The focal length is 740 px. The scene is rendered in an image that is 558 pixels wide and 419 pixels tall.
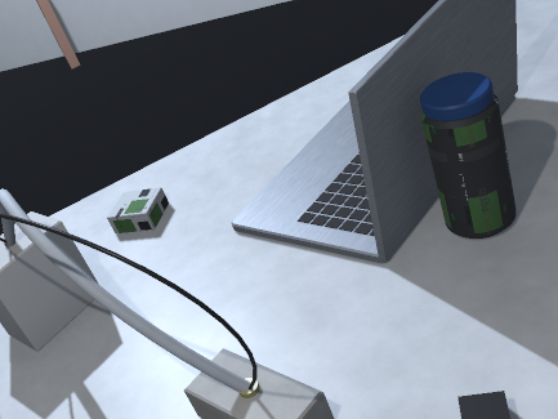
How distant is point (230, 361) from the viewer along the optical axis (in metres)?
0.65

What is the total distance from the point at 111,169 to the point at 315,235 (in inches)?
72.68

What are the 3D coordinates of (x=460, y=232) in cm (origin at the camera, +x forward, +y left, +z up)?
(74.6, -17.6, -2.3)

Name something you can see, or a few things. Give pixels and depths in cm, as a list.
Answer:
- box (138,210): 94.1 cm
- jar (468,155): 68.6 cm
- laptop (392,126): 69.6 cm

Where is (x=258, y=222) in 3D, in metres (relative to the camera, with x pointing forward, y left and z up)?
(0.865, 0.025, -0.015)

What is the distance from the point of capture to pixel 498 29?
83.5 centimetres

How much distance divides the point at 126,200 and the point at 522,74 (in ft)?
1.73

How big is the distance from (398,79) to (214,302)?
0.30m

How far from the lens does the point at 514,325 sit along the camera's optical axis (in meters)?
0.65

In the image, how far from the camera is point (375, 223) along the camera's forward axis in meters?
0.72

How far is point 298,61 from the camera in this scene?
2.76 meters

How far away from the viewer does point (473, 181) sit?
2.302 feet

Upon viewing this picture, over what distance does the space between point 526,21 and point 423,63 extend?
1.437ft

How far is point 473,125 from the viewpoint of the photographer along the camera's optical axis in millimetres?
669

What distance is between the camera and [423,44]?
2.318 feet
